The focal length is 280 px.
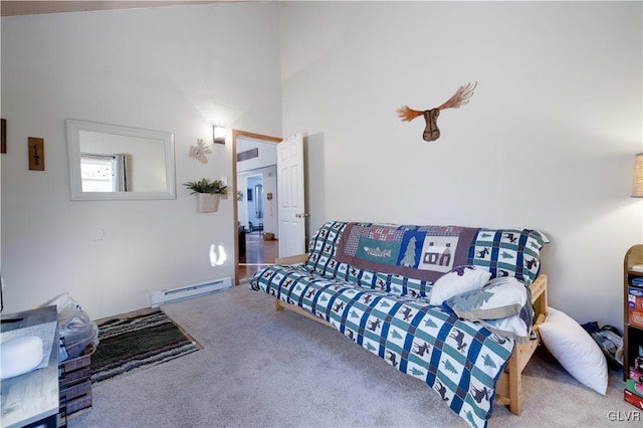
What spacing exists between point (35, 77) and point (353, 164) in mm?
2940

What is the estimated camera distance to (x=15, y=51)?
2223 mm

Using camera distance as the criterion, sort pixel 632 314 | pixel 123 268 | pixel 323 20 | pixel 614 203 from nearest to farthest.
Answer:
pixel 632 314
pixel 614 203
pixel 123 268
pixel 323 20

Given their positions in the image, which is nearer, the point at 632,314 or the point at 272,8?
the point at 632,314

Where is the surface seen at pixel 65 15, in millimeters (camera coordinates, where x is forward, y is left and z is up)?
(2422, 2229, 1730)

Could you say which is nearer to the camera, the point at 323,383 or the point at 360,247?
the point at 323,383

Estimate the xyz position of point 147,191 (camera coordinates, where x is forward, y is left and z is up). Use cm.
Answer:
(288, 181, 23)

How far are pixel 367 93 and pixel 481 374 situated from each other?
2.72m

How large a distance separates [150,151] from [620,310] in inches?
161

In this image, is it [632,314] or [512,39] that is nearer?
[632,314]

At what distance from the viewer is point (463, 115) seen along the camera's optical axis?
235cm

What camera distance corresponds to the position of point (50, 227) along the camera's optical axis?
7.80ft

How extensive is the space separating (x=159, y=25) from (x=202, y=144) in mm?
1261

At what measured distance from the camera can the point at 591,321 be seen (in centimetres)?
188

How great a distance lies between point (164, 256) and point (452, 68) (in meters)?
3.37

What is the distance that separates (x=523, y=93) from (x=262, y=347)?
2.68m

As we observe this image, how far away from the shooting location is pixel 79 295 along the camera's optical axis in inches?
99.4

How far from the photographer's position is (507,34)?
2.10m

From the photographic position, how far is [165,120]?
2992 millimetres

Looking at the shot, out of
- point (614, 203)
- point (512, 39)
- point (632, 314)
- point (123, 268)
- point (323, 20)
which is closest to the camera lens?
point (632, 314)

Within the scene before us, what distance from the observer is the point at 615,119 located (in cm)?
174

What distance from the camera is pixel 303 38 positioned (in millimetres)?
3668

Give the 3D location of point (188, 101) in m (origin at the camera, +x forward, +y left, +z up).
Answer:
(3.15, 1.51, 1.27)
